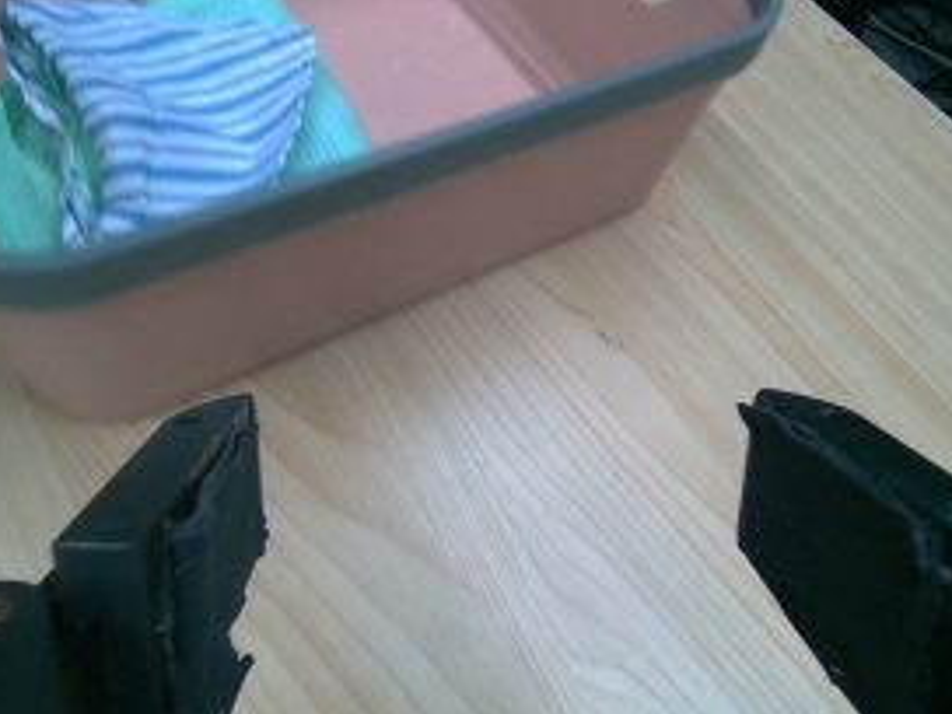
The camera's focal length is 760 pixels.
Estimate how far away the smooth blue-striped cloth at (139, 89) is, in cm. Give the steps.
Real size ≈ 9.6 cm
Edges: (39, 123), (308, 34)
Size in pixels = sqrt((308 - 39)^2 + (123 - 34)^2) = 283 px
Depth = focal length * real size / size in pixels = 760 * 9.6 / 283 = 25.8 cm
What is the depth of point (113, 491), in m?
0.07
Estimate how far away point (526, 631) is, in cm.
22.1
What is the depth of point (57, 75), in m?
0.25
